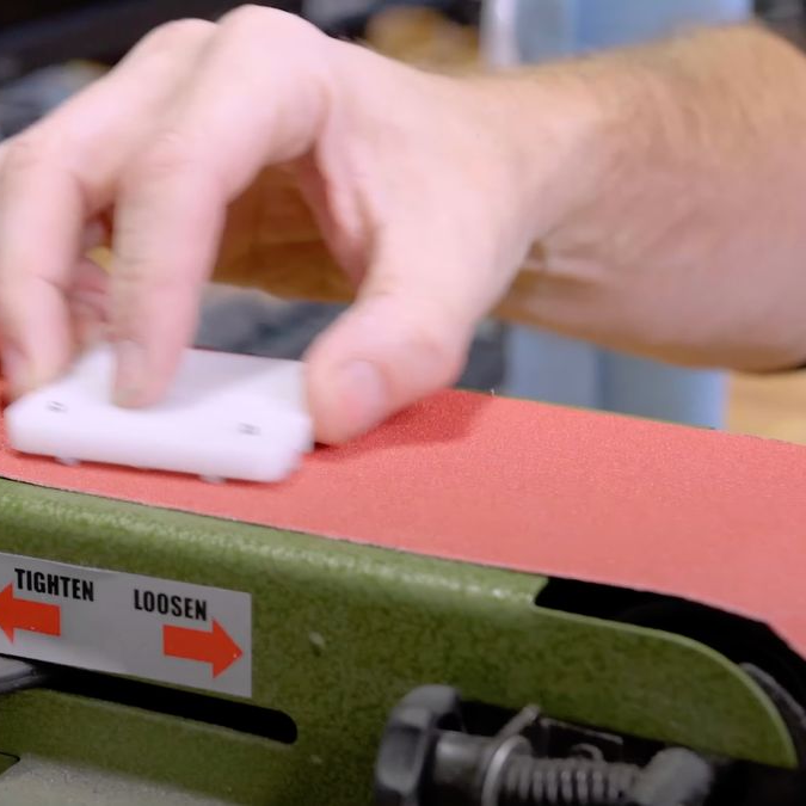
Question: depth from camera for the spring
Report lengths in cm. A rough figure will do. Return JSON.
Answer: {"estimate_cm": 52}

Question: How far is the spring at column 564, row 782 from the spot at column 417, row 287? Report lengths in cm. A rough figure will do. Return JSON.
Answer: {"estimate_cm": 18}

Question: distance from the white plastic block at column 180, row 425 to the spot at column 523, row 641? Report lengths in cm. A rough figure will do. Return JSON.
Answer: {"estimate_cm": 11}

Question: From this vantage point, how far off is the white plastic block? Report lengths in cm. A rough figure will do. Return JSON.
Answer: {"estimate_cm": 62}

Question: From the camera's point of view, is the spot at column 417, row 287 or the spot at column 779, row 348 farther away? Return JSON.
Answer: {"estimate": "spot at column 779, row 348"}

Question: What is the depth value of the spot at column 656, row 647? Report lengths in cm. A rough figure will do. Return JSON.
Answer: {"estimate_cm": 53}

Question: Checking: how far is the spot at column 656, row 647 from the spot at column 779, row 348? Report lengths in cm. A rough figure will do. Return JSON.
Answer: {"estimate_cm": 41}

